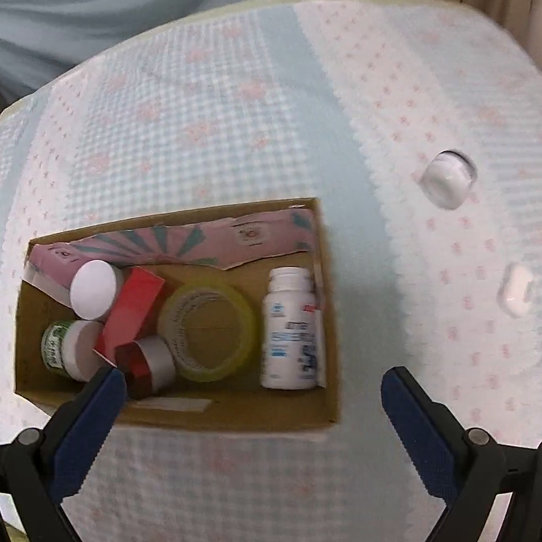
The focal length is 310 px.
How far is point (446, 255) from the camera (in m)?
0.285
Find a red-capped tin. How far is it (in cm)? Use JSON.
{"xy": [144, 367], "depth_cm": 27.1}
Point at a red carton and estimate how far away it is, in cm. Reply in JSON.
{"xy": [131, 314], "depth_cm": 31.1}
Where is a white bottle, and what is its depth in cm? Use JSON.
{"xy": [293, 329], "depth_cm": 25.9}
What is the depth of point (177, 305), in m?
0.313
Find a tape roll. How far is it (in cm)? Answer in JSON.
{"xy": [207, 332], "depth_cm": 31.8}
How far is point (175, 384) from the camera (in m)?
0.296
